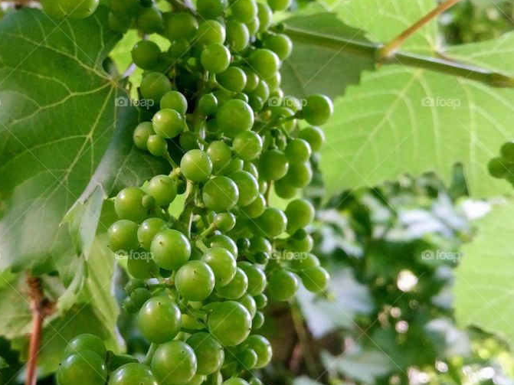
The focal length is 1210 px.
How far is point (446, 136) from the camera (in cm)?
41.0
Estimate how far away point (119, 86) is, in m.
0.311
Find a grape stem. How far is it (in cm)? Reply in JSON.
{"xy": [31, 373], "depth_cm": 34.2}
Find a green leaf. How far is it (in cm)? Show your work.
Position in the image: (41, 131)
Edge pixels: (27, 266), (53, 21)
Size in pixels = sqrt((53 - 27)^2 + (266 - 21)^2) = 246 px
Physical size: about 6.4 cm
Distance from the camera = focal length * physical size / size in pixels = 1210 * 6.4 / 246 = 31.5 cm
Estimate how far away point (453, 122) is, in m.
0.406
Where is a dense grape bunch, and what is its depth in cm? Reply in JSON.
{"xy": [204, 288], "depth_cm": 24.5}
